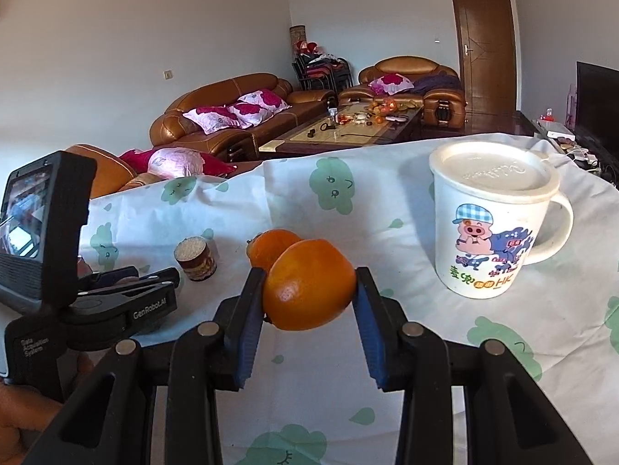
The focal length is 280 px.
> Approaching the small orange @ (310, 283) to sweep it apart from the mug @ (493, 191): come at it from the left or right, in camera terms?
right
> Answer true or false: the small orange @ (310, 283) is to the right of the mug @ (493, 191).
false
